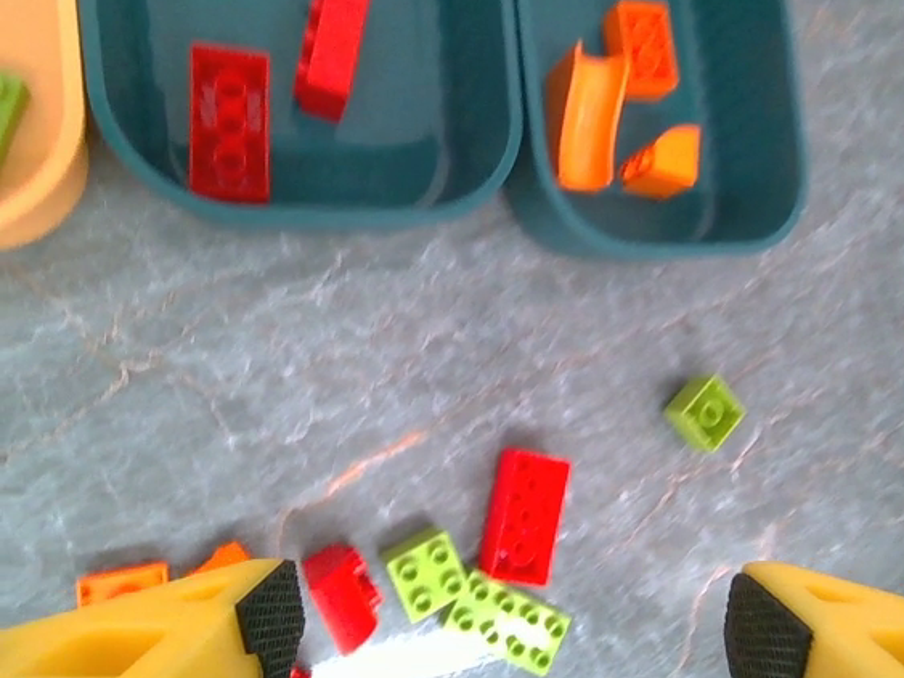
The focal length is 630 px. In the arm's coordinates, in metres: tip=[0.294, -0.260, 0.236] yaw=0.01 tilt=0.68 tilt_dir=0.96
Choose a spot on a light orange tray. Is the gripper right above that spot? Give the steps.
Light orange tray: at (48, 201)
Where the gripper would land: (319, 469)
Gap right in the image ≈ -0.100 m
Gap up in the image ≈ 0.101 m
Image right, in the arm's axes = (cos(yaw), sin(yaw)) = (cos(0.01), sin(0.01)) = (1.000, 0.010)
Image up, in the arm's axes = (-sin(yaw), cos(yaw)) = (-0.010, 1.000)
Move = gap right × image right + gap up × image up = -0.100 × (1.000, 0.010) + 0.101 × (-0.010, 1.000) = (-0.101, 0.100) m
New position = tip + move = (0.294, -0.260) + (-0.101, 0.100) = (0.193, -0.160) m
Length of the move = √((-0.101)² + 0.100²) = 0.142 m
Lined up (within 0.02 m)? 0.142 ≥ 0.02, so no
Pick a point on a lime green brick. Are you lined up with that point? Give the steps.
Lime green brick: at (522, 628)
Where the gripper would land: (319, 469)
Gap right in the image ≈ 0.099 m
Gap up in the image ≈ -0.085 m
Image right, in the arm's axes = (cos(yaw), sin(yaw)) = (cos(0.01), sin(0.01)) = (1.000, 0.010)
Image up, in the arm's axes = (-sin(yaw), cos(yaw)) = (-0.010, 1.000)
Move = gap right × image right + gap up × image up = 0.099 × (1.000, 0.010) + (-0.085) × (-0.010, 1.000) = (0.100, -0.084) m
New position = tip + move = (0.294, -0.260) + (0.100, -0.084) = (0.394, -0.344) m
Length of the move = √(0.100² + (-0.084)²) = 0.131 m
Lined up (within 0.02 m)? 0.131 ≥ 0.02, so no
